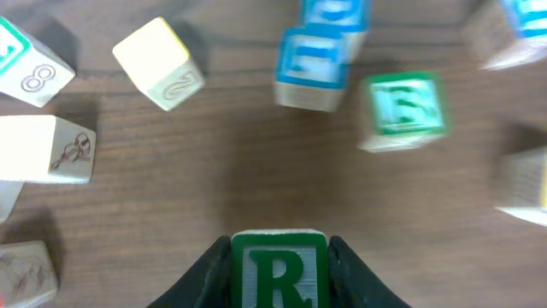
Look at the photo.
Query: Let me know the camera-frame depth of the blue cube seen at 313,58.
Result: 13.1 cm.
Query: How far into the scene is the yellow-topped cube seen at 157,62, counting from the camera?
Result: 13.5 cm.
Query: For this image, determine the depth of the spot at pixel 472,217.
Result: 14.3 cm.
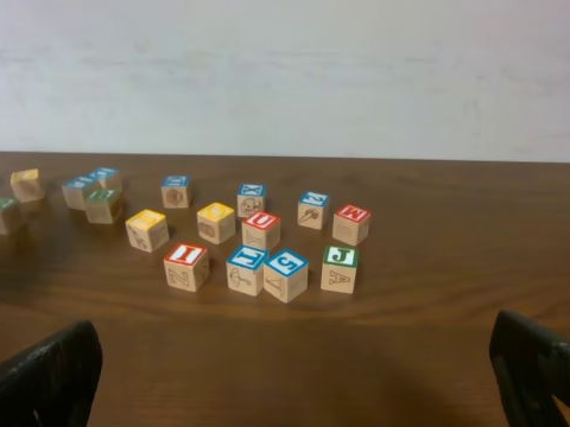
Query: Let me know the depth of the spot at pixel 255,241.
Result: 39.3 cm.
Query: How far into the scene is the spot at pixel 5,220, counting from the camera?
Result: 41.7 cm.
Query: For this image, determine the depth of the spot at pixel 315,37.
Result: 53.5 cm.
